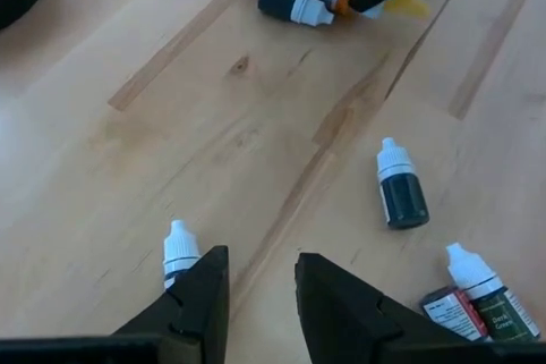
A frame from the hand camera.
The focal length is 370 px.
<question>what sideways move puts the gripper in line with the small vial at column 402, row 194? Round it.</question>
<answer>Right 3 inches.</answer>
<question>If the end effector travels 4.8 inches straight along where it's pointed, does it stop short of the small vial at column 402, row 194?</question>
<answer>Nope.</answer>
